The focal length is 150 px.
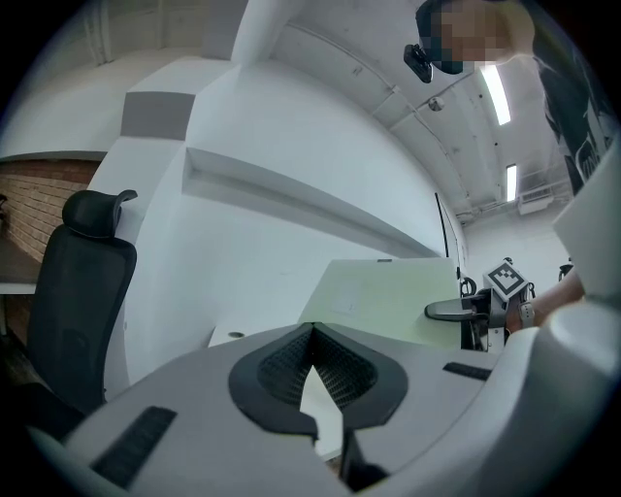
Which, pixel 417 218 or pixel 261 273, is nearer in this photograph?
pixel 261 273

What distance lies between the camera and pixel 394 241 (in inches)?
51.22

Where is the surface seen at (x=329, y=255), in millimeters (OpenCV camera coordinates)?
(111, 51, 910)

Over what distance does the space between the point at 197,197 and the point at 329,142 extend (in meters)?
0.929

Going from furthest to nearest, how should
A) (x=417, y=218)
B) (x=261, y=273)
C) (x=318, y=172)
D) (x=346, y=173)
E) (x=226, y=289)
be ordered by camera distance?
(x=417, y=218) > (x=346, y=173) > (x=318, y=172) > (x=261, y=273) > (x=226, y=289)

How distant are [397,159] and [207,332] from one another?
7.722 feet

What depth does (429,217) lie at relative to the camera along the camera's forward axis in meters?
1.633

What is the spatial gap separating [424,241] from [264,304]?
65.19 inches

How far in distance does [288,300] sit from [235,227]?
46.2cm

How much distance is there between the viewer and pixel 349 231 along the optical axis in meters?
1.035

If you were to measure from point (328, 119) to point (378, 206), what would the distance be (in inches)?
33.71

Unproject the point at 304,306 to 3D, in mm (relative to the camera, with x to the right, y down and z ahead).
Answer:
(-41, 323, 772)

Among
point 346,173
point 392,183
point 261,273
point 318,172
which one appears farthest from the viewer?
point 392,183

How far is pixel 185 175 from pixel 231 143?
11.11 inches

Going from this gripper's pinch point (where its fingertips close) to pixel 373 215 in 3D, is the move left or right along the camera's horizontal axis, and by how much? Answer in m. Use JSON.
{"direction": "right", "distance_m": 0.422}

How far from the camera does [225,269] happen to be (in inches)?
24.52

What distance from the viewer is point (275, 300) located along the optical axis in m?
0.704

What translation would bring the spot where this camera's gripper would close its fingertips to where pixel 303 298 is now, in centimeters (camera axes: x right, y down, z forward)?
(-5.5, 22.6, 66.6)

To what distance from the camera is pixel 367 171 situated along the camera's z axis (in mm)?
1075

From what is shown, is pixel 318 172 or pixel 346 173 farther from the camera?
pixel 346 173

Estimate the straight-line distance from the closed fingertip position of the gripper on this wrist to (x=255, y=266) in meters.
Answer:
0.649

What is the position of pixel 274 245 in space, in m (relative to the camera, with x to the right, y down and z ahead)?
(-0.198, -0.014, 0.757)

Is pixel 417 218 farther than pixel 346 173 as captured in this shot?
Yes

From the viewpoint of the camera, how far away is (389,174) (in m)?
1.278

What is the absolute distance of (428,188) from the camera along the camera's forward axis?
6.412 feet

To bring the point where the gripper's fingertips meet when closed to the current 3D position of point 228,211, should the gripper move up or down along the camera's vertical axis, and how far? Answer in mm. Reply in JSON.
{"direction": "up", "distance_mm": 239}

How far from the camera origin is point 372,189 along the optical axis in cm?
104.0
